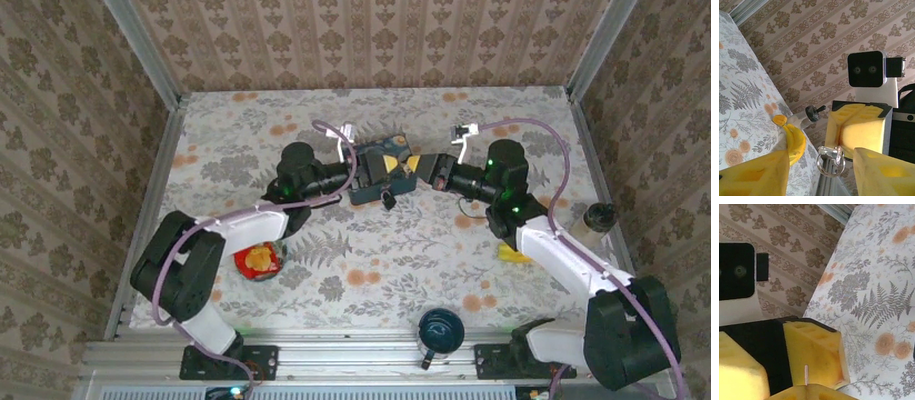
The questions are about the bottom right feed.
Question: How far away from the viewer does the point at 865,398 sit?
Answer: 414 mm

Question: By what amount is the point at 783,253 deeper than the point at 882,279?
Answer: 281 mm

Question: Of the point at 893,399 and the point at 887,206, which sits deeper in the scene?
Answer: the point at 887,206

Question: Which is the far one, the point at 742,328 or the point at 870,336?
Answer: the point at 870,336

